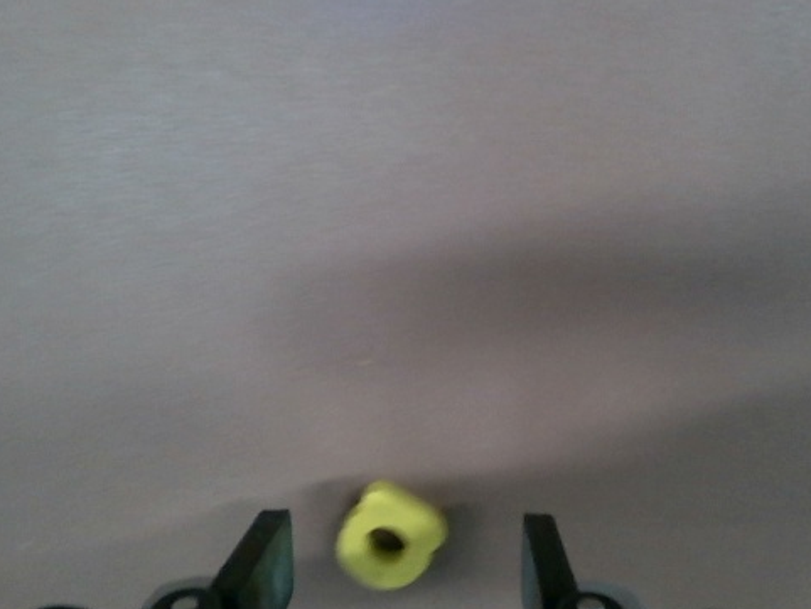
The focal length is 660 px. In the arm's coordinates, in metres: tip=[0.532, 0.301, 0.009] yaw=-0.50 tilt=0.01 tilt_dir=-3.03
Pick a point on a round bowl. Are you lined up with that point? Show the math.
Round bowl: pixel (390, 537)
Where the gripper would land: (412, 530)
Error right in the picture ~ -0.007 m
Error up in the picture ~ -0.005 m
Picture right, in the arm's axes = (cos(yaw), sin(yaw)) = (cos(-0.50), sin(-0.50)) = (0.878, -0.479)
Picture up, in the arm's axes = (-sin(yaw), cos(yaw)) = (0.479, 0.878)
Move = error right * picture right + error up * picture up = -0.007 * (0.878, -0.479) + (-0.005) * (0.479, 0.878) = (-0.009, -0.001) m
Goal = tip + move = (0.532, 0.301) + (-0.009, -0.001) = (0.523, 0.300) m
Distance to move = sqrt((-0.009)**2 + (-0.001)**2) = 0.009 m
Lined up (within 0.02 m)? 0.009 < 0.02, so yes
